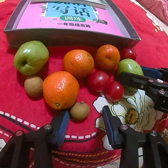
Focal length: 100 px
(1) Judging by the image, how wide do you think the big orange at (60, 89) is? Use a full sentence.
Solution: Width-wise, the big orange at (60, 89) comes in at 3.9 cm.
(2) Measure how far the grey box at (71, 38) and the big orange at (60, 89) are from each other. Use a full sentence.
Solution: From the grey box at (71, 38) to the big orange at (60, 89) it is 7.6 cm.
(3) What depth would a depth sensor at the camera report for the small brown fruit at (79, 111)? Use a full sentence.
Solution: Along the camera's viewing axis, the small brown fruit at (79, 111) is 10.7 cm out.
